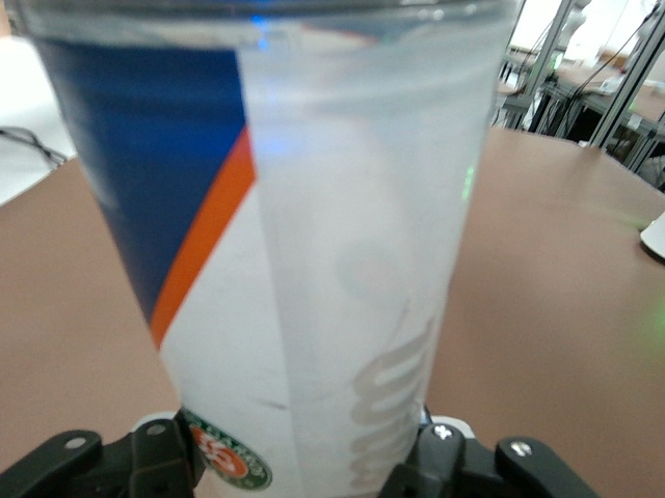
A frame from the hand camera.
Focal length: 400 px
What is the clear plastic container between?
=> Your two black gripper fingers.
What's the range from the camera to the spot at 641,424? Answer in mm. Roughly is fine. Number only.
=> 375
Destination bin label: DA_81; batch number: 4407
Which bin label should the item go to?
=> DA_81
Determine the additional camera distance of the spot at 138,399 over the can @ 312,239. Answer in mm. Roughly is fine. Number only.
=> 245
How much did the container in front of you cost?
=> Can't tell from the photo.
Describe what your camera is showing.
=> A clear plastic container with a blue, orange and white label is close up between two black gripper fingers, above a brown tabletop with metal frames in the background.
